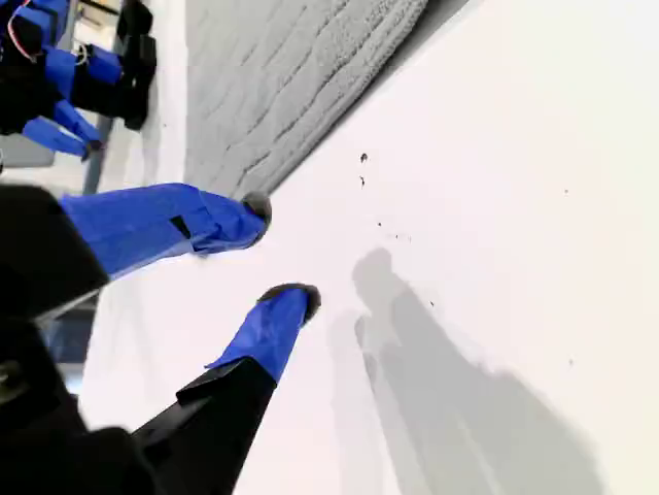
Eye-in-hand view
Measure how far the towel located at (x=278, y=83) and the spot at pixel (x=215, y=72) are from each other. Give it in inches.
4.5 in or so.

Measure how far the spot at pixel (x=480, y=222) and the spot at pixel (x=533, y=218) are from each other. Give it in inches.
0.6 in or so.

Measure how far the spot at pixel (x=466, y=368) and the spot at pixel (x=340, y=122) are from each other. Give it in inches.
4.2 in or so.

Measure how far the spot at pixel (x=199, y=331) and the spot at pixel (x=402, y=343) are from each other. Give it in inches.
7.3 in or so.

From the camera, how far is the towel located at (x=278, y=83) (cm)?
Depth: 22.6 cm.

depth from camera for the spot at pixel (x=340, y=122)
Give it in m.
Estimated at 0.179 m.

